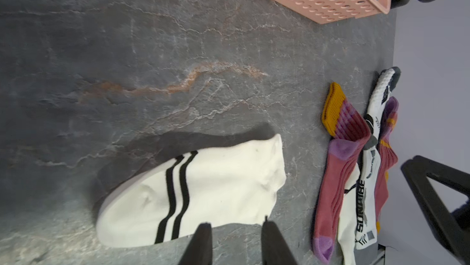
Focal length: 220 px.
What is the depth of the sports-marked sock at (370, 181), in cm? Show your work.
Real span ≈ 35.5 cm
Edges: (361, 248), (386, 69)
Span in the image = √((386 − 361)² + (248 − 69)²) = 181 px
Distance from the camera = focal length × real span ÷ span in the image = 220 × 35.5 ÷ 181 = 43.1 cm
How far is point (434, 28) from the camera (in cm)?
55.7
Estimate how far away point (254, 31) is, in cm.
22.9
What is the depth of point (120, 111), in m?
0.146
